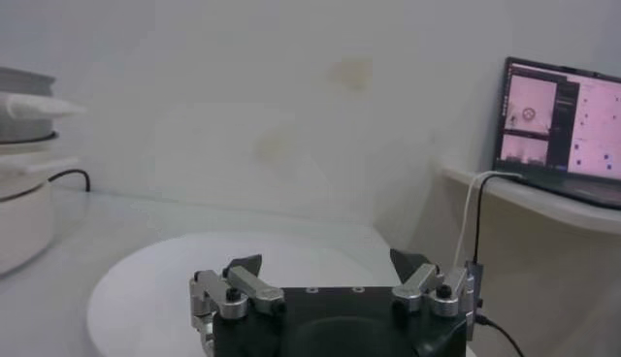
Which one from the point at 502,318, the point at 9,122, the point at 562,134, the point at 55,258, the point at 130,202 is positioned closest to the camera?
the point at 9,122

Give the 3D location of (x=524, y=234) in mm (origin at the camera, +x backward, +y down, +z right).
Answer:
(-753, 118, 503)

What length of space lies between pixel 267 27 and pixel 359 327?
63.5cm

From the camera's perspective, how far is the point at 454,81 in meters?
0.70

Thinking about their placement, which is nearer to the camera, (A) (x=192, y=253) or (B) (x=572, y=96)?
(A) (x=192, y=253)

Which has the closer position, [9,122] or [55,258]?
[9,122]

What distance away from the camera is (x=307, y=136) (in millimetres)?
688

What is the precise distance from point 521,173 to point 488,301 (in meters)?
0.33

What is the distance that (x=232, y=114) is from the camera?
2.174 ft

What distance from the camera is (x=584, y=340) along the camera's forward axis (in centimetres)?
83.1

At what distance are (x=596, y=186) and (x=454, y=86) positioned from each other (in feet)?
1.09

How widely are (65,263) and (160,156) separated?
0.31 m

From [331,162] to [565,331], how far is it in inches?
29.76

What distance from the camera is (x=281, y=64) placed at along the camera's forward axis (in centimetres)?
65.3

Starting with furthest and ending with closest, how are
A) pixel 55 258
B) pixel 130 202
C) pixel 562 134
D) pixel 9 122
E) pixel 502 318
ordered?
pixel 502 318
pixel 562 134
pixel 130 202
pixel 55 258
pixel 9 122

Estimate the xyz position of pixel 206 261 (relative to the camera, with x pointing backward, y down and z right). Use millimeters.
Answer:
(-434, 105, -145)

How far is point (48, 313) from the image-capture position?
30.9 centimetres

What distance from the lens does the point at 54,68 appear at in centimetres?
62.4

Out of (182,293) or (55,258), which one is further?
(55,258)

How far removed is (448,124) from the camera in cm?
71.6

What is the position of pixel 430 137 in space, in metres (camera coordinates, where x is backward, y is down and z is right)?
(-0.718, -0.106, 0.264)

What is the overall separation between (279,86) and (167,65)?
0.23 m

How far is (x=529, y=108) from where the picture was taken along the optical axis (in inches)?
27.71
